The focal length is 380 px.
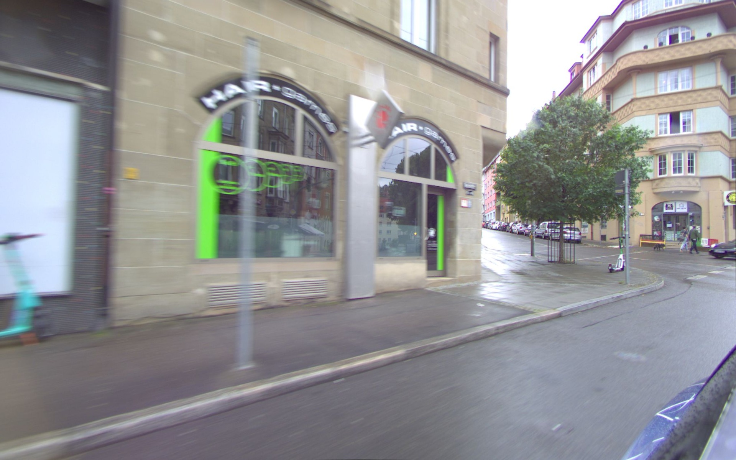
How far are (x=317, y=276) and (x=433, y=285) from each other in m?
3.13

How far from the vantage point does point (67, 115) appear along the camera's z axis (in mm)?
4812

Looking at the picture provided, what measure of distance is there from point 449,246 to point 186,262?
6.27 metres

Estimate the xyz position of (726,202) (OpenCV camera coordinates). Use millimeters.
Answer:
(25961, -1565, 27198)

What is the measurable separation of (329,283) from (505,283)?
4.77 meters

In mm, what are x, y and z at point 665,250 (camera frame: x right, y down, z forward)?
(19652, 1575, 24757)

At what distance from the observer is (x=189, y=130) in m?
5.69

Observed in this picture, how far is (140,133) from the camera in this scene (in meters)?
5.30

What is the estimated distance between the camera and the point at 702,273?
13595 millimetres

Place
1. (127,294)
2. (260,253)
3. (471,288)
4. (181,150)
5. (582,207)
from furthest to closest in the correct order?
(582,207) > (471,288) > (260,253) > (181,150) > (127,294)

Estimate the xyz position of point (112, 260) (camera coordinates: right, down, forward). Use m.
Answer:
(-3.39, 0.45, 5.15)

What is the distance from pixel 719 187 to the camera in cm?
2751

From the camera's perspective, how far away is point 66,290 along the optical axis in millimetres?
4761

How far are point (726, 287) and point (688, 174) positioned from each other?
23.1m

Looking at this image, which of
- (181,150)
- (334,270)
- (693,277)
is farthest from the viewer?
(693,277)

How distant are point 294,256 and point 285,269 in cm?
27

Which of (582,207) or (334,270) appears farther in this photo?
(582,207)

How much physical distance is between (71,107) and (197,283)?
2.74 metres

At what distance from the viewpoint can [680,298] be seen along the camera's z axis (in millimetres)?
8354

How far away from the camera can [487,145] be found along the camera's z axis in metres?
10.5

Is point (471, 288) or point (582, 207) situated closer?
point (471, 288)

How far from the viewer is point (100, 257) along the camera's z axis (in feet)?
16.4

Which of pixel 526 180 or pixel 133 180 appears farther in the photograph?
pixel 526 180
